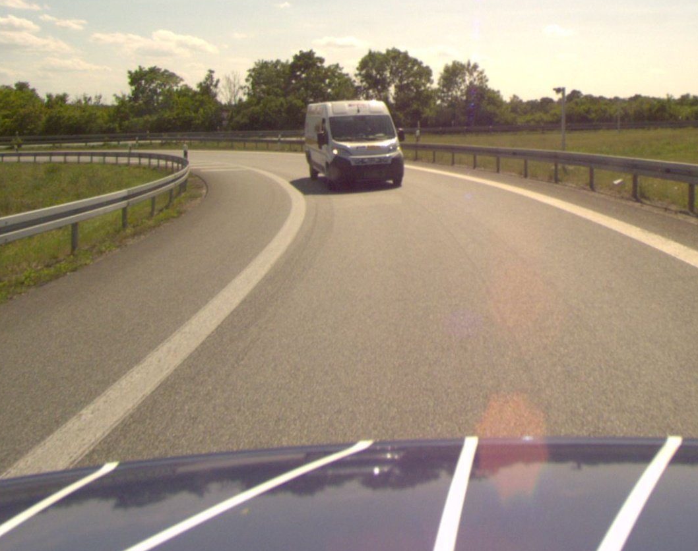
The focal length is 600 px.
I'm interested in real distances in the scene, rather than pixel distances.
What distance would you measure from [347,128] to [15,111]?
8278cm

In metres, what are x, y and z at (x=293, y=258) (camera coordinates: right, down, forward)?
(-0.68, -0.27, 8.82)

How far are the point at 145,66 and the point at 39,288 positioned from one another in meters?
79.2

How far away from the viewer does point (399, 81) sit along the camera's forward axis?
6720 cm

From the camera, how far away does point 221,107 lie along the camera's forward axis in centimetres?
6854

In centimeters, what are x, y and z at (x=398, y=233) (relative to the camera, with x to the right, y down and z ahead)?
(86, -67, 996)

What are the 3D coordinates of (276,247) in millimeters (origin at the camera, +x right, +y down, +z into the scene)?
(-1013, -449, 9648)

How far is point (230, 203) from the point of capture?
16.3 metres

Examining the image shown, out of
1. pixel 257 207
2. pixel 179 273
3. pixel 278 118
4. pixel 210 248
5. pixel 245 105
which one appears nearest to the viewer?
pixel 179 273

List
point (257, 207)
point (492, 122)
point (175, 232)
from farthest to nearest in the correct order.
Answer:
1. point (492, 122)
2. point (257, 207)
3. point (175, 232)

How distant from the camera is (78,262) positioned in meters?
9.95

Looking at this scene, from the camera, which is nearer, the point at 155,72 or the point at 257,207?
the point at 257,207

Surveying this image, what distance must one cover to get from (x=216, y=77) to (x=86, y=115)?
14.9 meters

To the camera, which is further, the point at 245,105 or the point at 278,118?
the point at 245,105

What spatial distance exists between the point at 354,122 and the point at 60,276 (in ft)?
31.6

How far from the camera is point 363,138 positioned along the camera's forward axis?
16644 millimetres

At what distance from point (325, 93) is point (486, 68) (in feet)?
64.6

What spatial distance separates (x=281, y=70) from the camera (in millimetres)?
73102

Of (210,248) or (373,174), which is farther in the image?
(373,174)

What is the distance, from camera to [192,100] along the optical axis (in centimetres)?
7855

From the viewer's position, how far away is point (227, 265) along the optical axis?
8.79m

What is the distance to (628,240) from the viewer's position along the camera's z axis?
7569mm

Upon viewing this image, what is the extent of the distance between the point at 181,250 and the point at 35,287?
6.93 ft
